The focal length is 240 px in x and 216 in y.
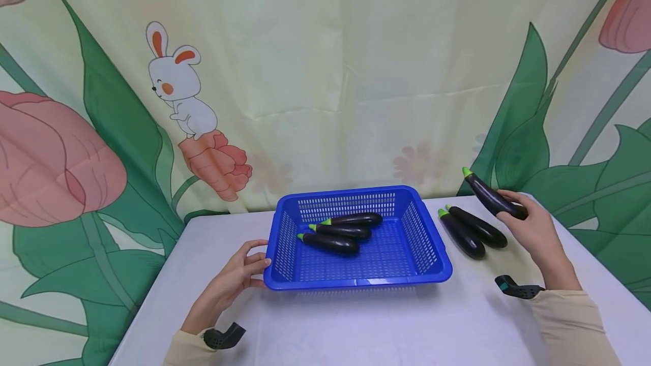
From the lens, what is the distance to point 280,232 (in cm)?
55.3

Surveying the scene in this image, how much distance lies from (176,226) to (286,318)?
0.44 m

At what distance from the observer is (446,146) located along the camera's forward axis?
60.8cm

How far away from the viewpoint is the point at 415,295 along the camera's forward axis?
0.49 m

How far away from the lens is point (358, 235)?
23.61 inches

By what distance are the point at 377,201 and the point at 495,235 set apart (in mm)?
277

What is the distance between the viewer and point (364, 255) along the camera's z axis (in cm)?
57.2

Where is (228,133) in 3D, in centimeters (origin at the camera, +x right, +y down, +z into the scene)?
(-23.4, -13.8, 59.2)

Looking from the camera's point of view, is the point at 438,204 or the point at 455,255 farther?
the point at 438,204

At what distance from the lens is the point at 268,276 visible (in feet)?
1.48

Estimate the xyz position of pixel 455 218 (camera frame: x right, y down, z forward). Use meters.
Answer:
(0.341, 0.099, 0.609)

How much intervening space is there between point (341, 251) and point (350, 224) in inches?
3.20

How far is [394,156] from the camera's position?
0.63m

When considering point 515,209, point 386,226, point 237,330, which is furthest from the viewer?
point 386,226

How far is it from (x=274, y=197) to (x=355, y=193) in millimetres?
264

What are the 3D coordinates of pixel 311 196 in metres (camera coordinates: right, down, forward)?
(-0.029, 0.039, 0.629)

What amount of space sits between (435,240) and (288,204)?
349mm

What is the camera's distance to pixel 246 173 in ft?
2.23

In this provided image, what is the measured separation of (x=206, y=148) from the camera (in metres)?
0.59

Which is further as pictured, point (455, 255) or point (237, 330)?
point (455, 255)

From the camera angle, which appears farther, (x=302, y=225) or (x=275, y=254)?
(x=302, y=225)

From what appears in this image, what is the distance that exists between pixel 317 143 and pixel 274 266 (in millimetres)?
335

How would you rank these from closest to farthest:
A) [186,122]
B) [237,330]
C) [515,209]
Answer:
[237,330] → [515,209] → [186,122]
